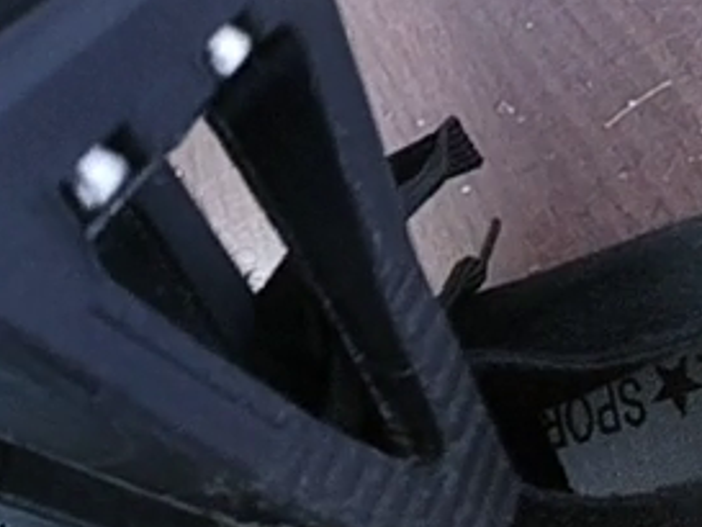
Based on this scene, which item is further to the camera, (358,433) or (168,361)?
(358,433)

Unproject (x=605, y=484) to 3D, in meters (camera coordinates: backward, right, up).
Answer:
(-0.152, 0.046, -0.040)

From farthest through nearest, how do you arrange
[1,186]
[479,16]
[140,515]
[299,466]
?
[479,16]
[140,515]
[299,466]
[1,186]

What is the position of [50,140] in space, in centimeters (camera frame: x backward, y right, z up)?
(-6.2, -2.3, 0.9)

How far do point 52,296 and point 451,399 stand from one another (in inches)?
2.08

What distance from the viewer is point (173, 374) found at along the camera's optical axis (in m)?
0.069

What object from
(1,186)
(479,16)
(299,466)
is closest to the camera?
(1,186)

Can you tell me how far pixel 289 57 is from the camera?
8.9 cm

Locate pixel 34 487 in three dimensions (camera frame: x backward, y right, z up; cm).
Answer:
(-9.5, -3.6, -2.7)

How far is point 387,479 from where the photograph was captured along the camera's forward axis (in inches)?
3.47

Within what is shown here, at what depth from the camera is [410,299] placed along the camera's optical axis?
3.83 inches

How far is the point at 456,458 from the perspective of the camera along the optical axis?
0.098m

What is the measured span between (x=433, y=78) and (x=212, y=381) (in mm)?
157

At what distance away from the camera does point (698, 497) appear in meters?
0.109

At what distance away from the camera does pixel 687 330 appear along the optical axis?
0.402 ft

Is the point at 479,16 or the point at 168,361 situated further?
the point at 479,16

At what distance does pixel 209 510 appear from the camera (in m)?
0.080

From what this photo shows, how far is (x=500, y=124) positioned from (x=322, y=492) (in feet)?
0.458

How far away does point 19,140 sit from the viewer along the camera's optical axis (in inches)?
2.36

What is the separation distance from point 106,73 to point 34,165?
0.036ft

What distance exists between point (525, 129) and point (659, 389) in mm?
73

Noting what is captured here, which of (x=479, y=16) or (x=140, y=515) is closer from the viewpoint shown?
(x=140, y=515)

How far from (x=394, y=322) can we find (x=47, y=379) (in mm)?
44
